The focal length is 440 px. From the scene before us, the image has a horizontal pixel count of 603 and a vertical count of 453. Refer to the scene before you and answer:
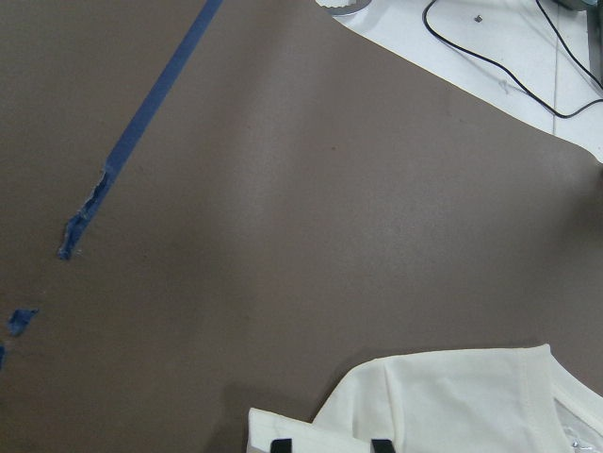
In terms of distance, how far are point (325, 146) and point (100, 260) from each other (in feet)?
0.540

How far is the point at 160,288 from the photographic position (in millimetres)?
242

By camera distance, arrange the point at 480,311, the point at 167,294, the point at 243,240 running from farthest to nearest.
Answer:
1. the point at 480,311
2. the point at 243,240
3. the point at 167,294

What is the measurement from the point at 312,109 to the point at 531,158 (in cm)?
19.9

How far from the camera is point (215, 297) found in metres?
0.249

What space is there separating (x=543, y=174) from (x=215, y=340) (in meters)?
0.305

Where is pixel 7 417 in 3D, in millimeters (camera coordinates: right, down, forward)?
(-135, 87, 200)

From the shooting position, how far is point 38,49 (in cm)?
26.8

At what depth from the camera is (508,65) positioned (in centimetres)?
58.9

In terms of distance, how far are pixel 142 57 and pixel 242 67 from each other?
0.220 feet

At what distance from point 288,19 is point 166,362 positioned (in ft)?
0.877

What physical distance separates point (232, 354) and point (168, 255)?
6.6 centimetres

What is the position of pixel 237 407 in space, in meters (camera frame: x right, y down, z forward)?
(-0.034, 0.094, 0.232)

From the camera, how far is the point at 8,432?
0.198 meters

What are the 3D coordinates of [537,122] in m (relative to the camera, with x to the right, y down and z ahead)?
(0.303, -0.138, 0.564)

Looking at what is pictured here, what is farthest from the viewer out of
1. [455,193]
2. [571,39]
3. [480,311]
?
[571,39]

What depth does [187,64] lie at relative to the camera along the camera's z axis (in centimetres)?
29.9

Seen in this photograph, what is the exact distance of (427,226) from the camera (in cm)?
31.4

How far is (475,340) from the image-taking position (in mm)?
293

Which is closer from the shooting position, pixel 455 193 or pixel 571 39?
pixel 455 193

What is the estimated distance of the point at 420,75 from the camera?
1.209 feet

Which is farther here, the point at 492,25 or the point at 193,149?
the point at 492,25
